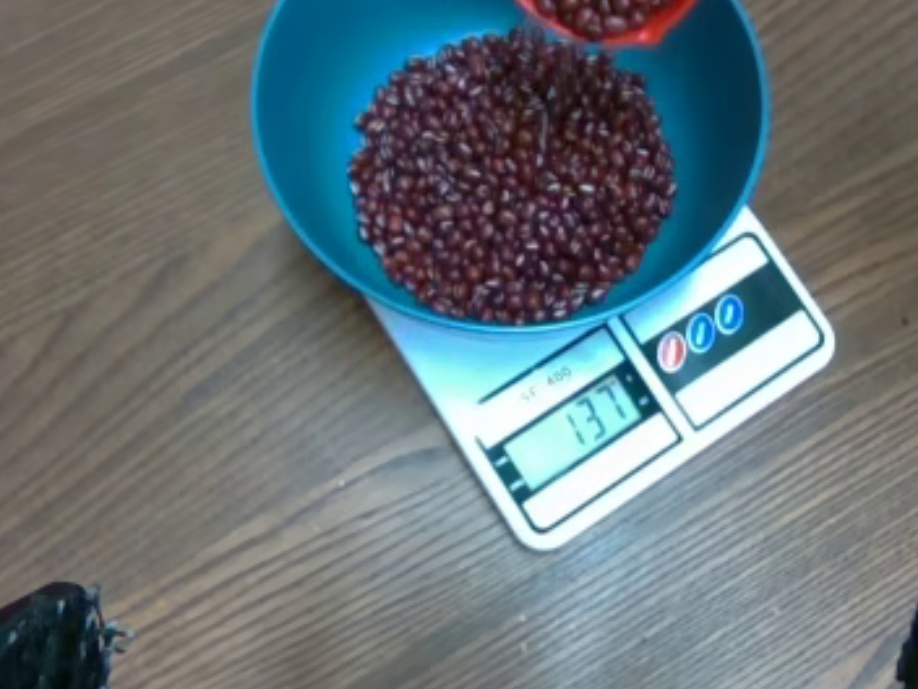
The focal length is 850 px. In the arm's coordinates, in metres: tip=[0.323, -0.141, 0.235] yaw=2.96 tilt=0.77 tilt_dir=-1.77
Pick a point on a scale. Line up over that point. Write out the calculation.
Scale: at (739, 345)
Going straight down, the gripper lands at: (499, 618)
Gap right in the image ≈ 0.094 m
Gap up in the image ≈ 0.106 m
Image right, in the arm's axes = (cos(yaw), sin(yaw)) = (cos(2.96), sin(2.96)) = (-0.984, 0.181)
Image up, in the arm's axes = (-sin(yaw), cos(yaw)) = (-0.181, -0.984)
Move = gap right * image right + gap up * image up = 0.094 * (-0.984, 0.181) + 0.106 * (-0.181, -0.984) = (-0.112, -0.087) m
Target = tip + move = (0.323, -0.141) + (-0.112, -0.087) = (0.211, -0.228) m
Distance to move = sqrt((-0.112)^2 + (-0.087)^2) = 0.142 m
Lined up before moving (within 0.02 m)? 0.142 >= 0.02, so no
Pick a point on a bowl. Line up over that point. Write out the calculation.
Bowl: at (301, 84)
Going straight down, the gripper lands at: (499, 618)
Gap right in the image ≈ -0.074 m
Gap up in the image ≈ 0.180 m
Image right, in the arm's axes = (cos(yaw), sin(yaw)) = (cos(2.96), sin(2.96)) = (-0.984, 0.181)
Image up, in the arm's axes = (-sin(yaw), cos(yaw)) = (-0.181, -0.984)
Move = gap right * image right + gap up * image up = -0.074 * (-0.984, 0.181) + 0.180 * (-0.181, -0.984) = (0.040, -0.191) m
Target = tip + move = (0.323, -0.141) + (0.040, -0.191) = (0.363, -0.332) m
Distance to move = sqrt(0.040^2 + (-0.191)^2) = 0.195 m
Lined up before moving (within 0.02 m)? 0.195 >= 0.02, so no
